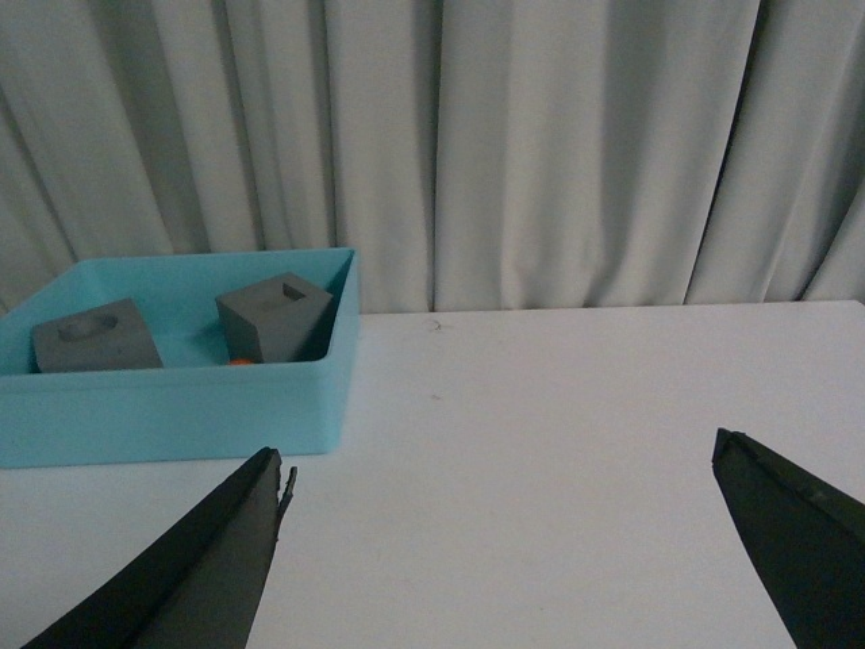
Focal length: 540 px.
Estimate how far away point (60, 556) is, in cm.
39.9
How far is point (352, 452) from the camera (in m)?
0.496
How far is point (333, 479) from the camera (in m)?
0.466
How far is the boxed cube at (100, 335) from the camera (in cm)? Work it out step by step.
True size ≈ 10.8 cm
Opposite edges: (32, 338), (149, 333)
Apparent size = √((149 − 32)² + (338 − 333)²) = 117 px
Depth = focal length × true size / apparent size = 540 × 10.8 / 117 = 49.8 cm
